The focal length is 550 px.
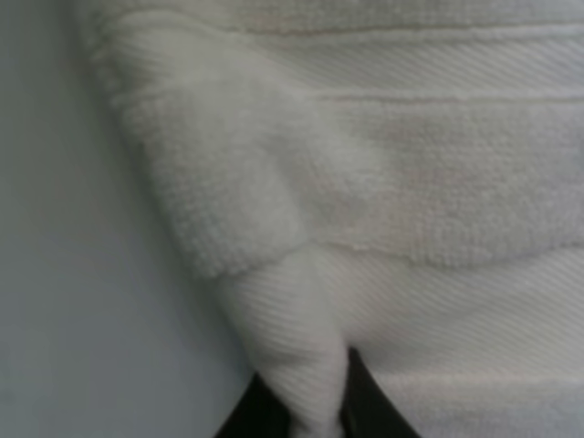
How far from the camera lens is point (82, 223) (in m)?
0.10

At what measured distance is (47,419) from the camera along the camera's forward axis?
0.11 m

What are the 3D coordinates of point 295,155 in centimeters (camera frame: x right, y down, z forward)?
(0.1, -1.1, 9.1)

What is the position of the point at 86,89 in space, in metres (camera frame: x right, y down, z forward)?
(-0.034, -0.022, 0.092)

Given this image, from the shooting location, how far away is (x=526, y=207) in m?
0.09

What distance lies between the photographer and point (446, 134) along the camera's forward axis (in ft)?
0.30

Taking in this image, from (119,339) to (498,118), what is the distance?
0.262 feet

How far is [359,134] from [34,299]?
67 millimetres

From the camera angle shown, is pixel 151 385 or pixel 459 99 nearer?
pixel 459 99

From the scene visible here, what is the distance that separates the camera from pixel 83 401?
0.366ft

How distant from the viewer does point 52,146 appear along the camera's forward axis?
9.5cm

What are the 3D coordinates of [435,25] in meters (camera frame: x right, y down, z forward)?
(0.023, -0.031, 0.086)

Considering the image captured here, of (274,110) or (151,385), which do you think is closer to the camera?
(274,110)

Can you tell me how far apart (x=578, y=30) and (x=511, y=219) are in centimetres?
3.2

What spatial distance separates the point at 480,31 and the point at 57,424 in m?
0.11

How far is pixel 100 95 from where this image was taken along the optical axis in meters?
0.09

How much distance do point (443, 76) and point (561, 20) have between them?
20mm

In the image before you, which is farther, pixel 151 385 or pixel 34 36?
pixel 151 385

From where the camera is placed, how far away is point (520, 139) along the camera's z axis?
0.299ft

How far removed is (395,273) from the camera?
9.8cm

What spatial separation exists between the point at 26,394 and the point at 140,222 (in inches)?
1.73
